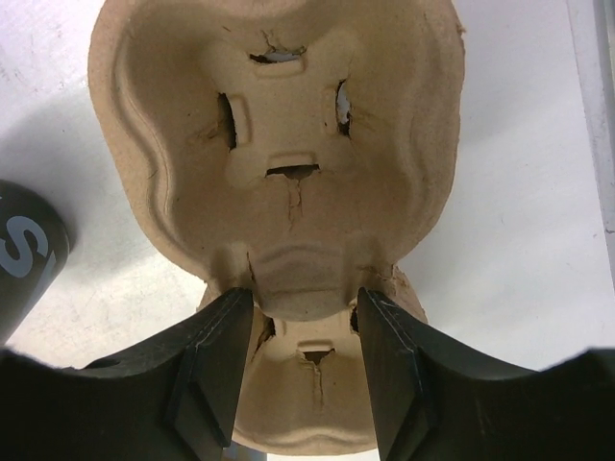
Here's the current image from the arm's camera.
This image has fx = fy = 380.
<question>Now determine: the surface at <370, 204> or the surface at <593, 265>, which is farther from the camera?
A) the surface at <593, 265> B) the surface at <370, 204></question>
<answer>A) the surface at <593, 265></answer>
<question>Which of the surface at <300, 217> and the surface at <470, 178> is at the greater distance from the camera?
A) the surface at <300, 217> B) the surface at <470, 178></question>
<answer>B) the surface at <470, 178></answer>
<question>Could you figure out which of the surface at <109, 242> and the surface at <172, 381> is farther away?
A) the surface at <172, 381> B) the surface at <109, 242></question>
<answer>B) the surface at <109, 242></answer>
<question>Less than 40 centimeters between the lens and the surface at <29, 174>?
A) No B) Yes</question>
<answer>B) Yes</answer>
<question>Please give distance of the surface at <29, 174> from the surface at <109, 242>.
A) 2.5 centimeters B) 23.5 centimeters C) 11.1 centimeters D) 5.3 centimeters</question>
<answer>D) 5.3 centimeters</answer>
